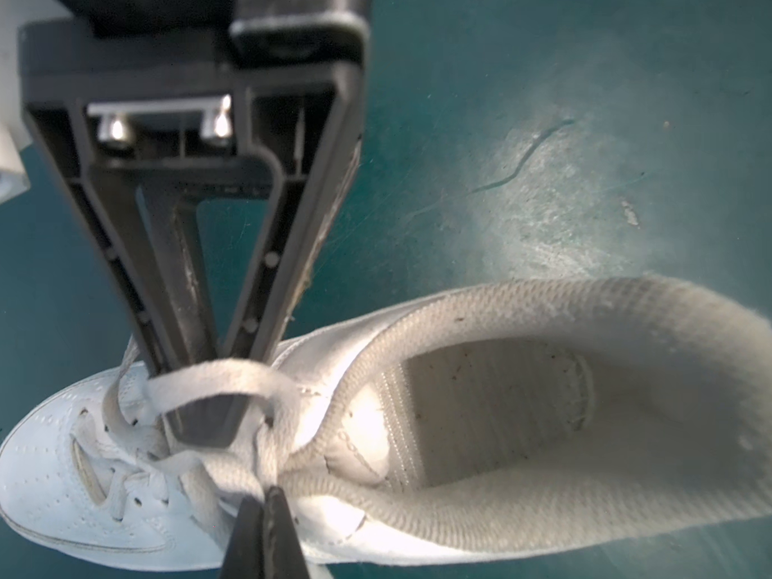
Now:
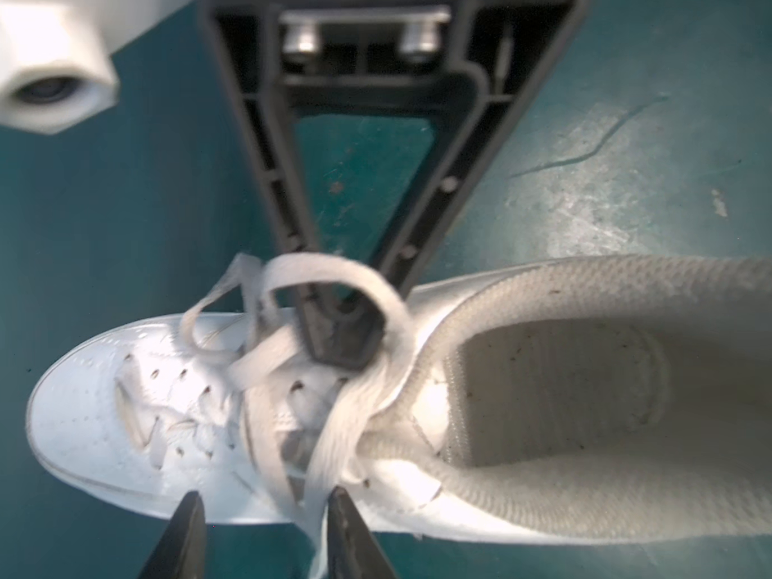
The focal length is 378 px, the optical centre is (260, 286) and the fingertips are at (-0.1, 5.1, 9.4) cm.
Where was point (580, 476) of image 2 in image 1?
[503, 491]
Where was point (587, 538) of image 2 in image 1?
[509, 552]
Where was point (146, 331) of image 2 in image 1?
[102, 383]
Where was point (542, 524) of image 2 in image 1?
[466, 542]
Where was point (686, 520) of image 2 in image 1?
[593, 526]
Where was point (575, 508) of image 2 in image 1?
[496, 523]
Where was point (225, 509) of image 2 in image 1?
[191, 555]
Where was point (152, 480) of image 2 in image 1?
[115, 533]
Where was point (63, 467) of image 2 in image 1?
[30, 528]
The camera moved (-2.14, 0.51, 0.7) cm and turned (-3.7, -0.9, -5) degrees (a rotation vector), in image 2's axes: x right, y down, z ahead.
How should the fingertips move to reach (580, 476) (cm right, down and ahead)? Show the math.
In image 1: (503, 491)
Lens distortion: small
With the camera's turn undone = (503, 491) rotated by (3.7, 0.9, 5) degrees = (486, 482)
Parallax in x = 486 - 580 = -94 px
Pixels from centre = 486 - 260 = 226 px
Depth = (focal length × move right - pixels from centre × move ahead) / parallax = (378 × (-2.14) - 226 × 0.7) / (-94) = (-808.92 - 158.2) / (-94) = -967.12 / (-94) = 10.3 cm
Right of the camera ≈ 8.8 cm
Down from the camera ≈ 4.8 cm
Offset = (right, down, depth) - fingertips = (8.8, 4.8, 10.3) - (-0.1, 5.1, 9.4) = (8.9, -0.3, 0.9) cm
If I closed now, would that point be between the fingertips? no
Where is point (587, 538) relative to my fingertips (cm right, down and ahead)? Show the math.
In image 1: (509, 552)
Lens distortion: small
With the camera's turn undone = (509, 552) rotated by (3.7, 0.9, 5) degrees = (484, 539)
Parallax in x = 484 - 587 = -103 px
Pixels from centre = 484 - 260 = 224 px
Depth = (focal length × move right - pixels from centre × move ahead) / parallax = (378 × (-2.14) - 224 × 0.7) / (-103) = (-808.92 - 156.8) / (-103) = -965.72 / (-103) = 9.4 cm
Right of the camera ≈ 8.2 cm
Down from the camera ≈ 5.8 cm
Offset = (right, down, depth) - fingertips = (8.2, 5.8, 9.4) - (-0.1, 5.1, 9.4) = (8.3, 0.7, 0.0) cm
If I closed now, would that point be between the fingertips? no
